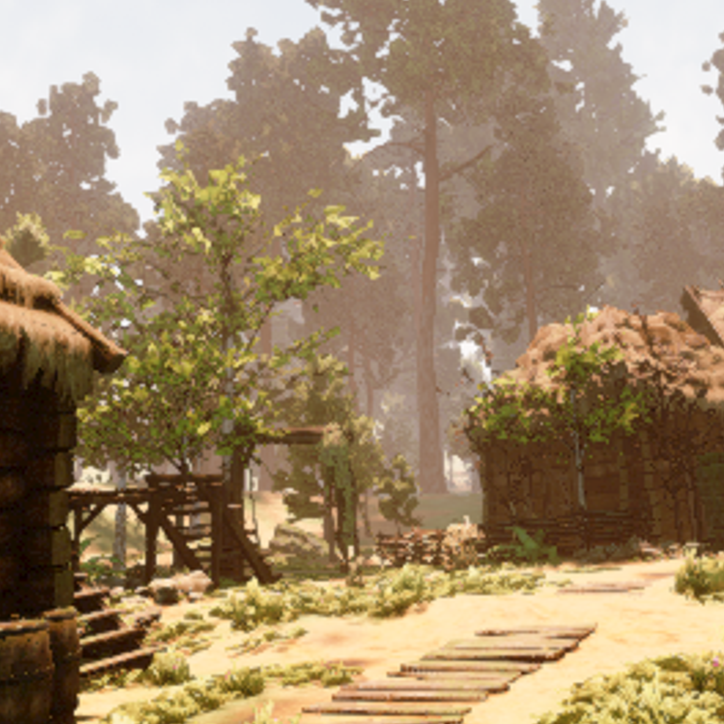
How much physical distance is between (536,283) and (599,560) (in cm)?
5094

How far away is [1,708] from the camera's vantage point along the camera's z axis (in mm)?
7396

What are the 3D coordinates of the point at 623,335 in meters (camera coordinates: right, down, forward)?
(7.43, -0.83, 24.19)

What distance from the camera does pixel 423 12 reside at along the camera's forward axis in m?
58.9

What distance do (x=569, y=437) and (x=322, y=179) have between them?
163 feet

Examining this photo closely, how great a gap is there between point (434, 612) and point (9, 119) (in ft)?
194

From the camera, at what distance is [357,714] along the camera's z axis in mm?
7783

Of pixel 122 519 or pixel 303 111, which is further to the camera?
pixel 303 111

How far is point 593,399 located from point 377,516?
1337 inches

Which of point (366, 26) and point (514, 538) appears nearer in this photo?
point (514, 538)

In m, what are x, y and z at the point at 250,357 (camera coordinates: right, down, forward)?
(-2.55, -0.30, 22.07)

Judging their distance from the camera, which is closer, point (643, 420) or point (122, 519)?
point (643, 420)

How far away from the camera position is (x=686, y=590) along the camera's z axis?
12.0 m

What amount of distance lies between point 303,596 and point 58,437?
630cm

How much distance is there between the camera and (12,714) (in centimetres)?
743

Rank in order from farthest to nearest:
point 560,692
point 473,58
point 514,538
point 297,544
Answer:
point 473,58 → point 297,544 → point 514,538 → point 560,692

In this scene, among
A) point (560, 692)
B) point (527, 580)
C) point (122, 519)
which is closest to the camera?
point (560, 692)

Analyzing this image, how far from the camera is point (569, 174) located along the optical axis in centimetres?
6069

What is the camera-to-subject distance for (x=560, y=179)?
61315mm

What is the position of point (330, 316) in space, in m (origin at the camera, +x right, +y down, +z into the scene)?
(-2.12, -4.12, 71.06)

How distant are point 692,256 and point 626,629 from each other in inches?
2564

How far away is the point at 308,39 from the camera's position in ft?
231

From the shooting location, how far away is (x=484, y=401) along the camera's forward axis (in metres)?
21.7
